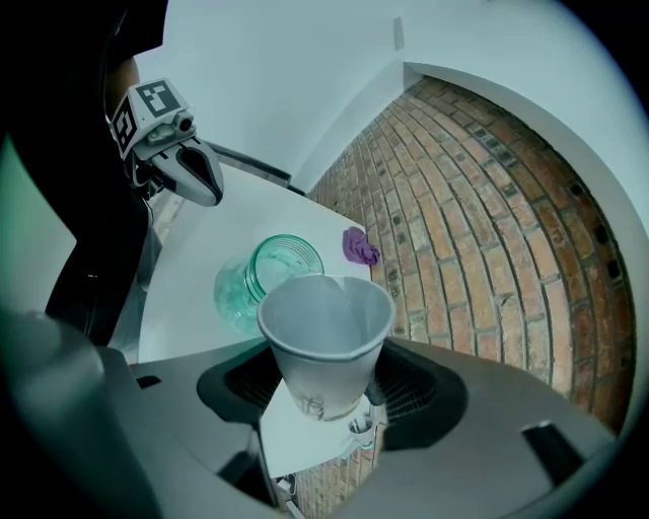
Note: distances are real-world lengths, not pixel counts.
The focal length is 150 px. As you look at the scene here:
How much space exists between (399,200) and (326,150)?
915 millimetres

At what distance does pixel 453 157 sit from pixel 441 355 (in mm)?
616

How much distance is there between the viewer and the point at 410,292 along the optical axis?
1.371 feet

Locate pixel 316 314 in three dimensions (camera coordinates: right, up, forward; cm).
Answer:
(-0.8, -3.4, 10.0)

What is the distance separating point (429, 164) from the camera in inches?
17.10

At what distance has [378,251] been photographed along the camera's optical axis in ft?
1.789

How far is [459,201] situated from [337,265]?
0.417 meters

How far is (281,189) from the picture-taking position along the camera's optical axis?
0.449 m

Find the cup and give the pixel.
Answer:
[325, 339]

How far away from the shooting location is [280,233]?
0.397 meters

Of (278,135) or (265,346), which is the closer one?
(265,346)

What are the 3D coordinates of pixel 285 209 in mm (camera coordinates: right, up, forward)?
(-127, 163, 433)

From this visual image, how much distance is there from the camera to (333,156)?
43.30 inches

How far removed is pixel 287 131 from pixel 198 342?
1449mm

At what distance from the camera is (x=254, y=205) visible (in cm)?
37.8

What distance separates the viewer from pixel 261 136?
40.37 inches

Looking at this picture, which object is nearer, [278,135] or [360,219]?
[360,219]
